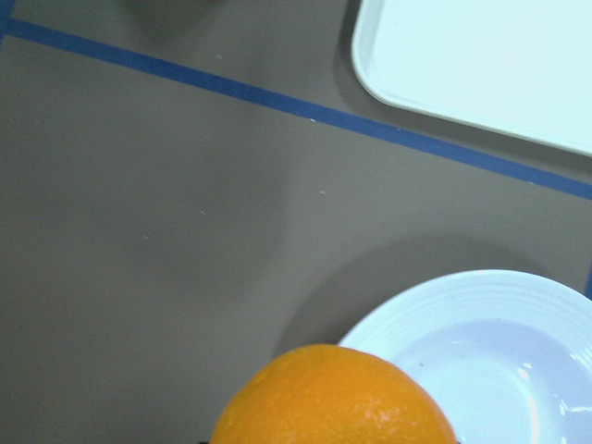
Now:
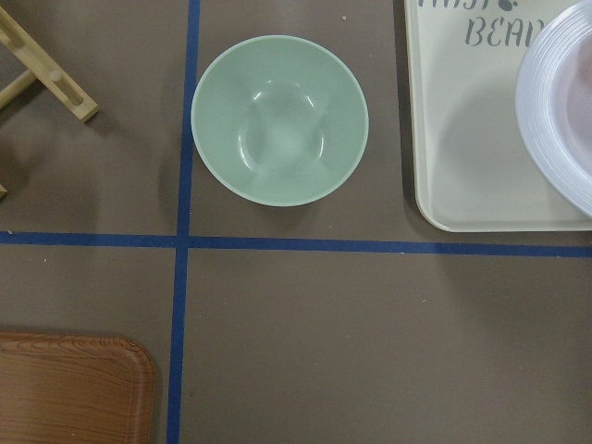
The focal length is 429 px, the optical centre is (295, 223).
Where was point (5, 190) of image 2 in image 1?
out of view
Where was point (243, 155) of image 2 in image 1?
out of view
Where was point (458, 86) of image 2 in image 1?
out of view
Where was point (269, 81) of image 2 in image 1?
out of view
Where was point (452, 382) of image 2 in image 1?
[334, 309]
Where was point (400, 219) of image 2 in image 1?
[323, 73]
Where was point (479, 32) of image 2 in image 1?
out of view
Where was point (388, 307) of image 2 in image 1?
[272, 188]
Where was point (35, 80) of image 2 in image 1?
out of view
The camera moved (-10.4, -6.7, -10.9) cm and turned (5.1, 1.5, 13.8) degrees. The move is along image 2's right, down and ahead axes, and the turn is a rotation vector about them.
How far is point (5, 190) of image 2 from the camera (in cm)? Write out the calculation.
In image 1: out of view, so can't triangulate
Estimated depth ≈ 34.5 cm
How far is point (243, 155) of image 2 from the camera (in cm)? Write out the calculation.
In image 1: out of view, so can't triangulate
Estimated depth ≈ 36.0 cm
